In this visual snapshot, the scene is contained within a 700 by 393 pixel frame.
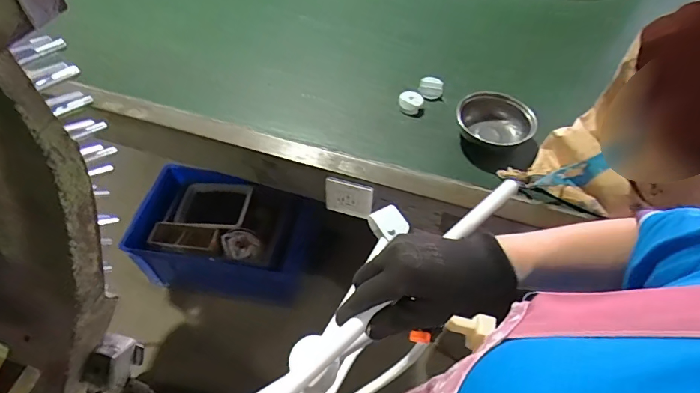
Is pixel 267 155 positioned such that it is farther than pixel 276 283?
No

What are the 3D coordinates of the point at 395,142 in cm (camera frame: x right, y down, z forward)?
(8.8, -10.5, 82.3)

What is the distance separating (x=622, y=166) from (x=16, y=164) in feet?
2.660

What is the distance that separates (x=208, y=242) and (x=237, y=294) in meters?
0.218

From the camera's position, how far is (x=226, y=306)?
1525 mm

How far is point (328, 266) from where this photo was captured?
5.880 feet

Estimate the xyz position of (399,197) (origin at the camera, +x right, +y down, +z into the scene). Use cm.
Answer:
(8.7, 0.1, 74.9)

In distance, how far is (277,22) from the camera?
1.566 m

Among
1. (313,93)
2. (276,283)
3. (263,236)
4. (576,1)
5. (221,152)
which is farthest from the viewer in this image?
(263,236)

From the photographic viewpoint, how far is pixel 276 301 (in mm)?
1462

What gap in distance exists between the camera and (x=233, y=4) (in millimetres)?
1623

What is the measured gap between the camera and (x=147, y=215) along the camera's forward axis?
1.387m

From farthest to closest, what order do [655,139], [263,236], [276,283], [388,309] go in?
[263,236] → [276,283] → [655,139] → [388,309]

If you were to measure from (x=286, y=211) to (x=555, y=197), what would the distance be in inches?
44.38

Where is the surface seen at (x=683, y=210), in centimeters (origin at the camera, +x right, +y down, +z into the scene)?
(28.4, 1.2, 35.9)

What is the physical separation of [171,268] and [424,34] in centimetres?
111.5

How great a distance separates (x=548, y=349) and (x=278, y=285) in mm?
1242

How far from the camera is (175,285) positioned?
152.7cm

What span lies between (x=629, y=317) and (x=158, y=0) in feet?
6.663

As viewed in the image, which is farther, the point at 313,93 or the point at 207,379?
the point at 207,379

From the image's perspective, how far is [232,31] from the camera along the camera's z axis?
1.770 metres

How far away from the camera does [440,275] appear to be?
348 millimetres

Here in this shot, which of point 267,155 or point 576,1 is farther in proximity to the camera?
point 576,1
